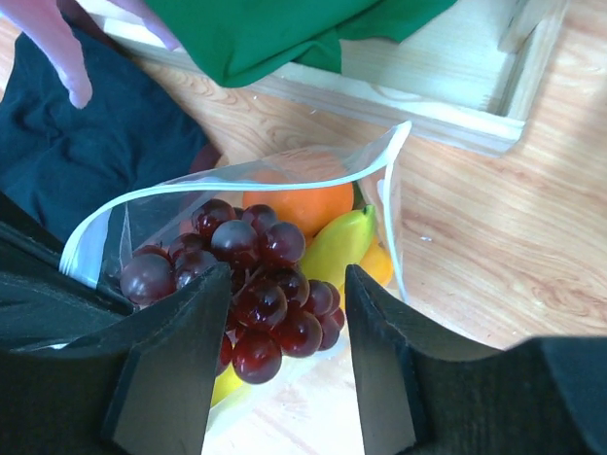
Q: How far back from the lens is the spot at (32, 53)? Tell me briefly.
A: The range from the camera to the spot at (32, 53) is 0.387 m.
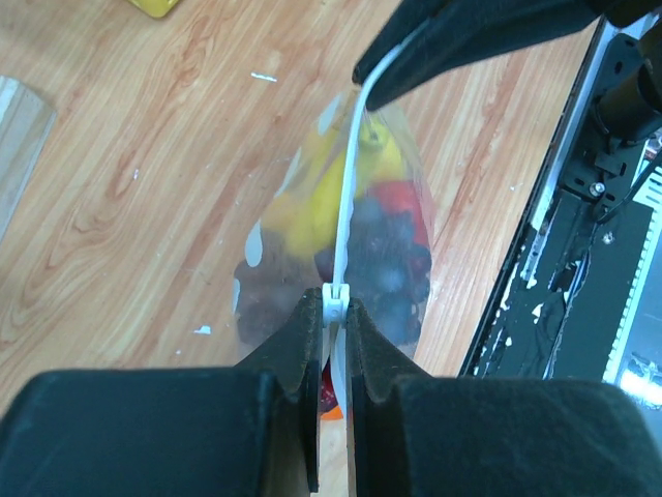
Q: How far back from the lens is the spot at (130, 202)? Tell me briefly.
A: The range from the camera to the spot at (130, 202) is 0.372 m.
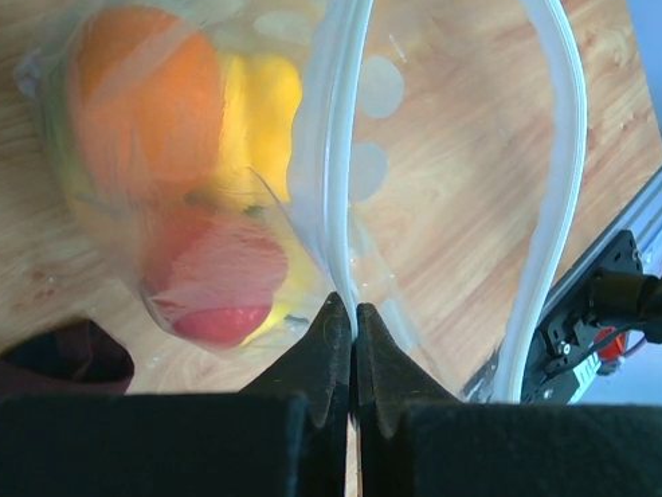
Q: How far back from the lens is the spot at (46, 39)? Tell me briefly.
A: The range from the camera to the spot at (46, 39) is 0.292 m.
